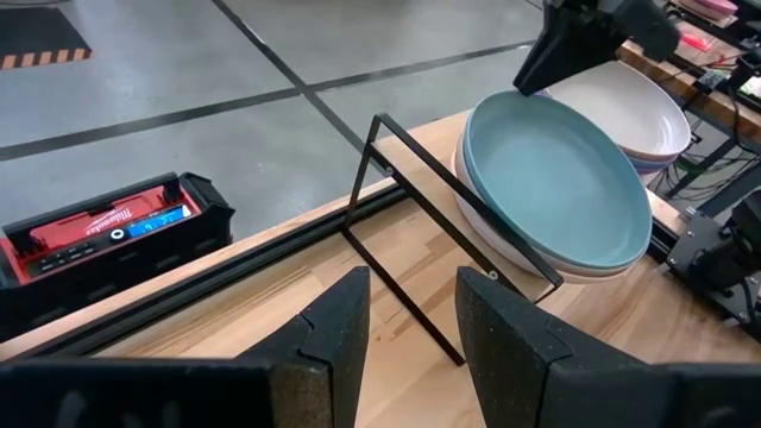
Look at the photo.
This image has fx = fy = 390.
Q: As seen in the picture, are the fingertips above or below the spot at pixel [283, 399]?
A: Above
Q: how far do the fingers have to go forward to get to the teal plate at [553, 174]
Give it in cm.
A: Approximately 25.8 cm
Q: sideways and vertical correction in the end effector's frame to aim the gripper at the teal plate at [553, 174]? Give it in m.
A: 0.150 m right / 0.030 m down
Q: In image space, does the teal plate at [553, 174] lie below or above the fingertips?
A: Above
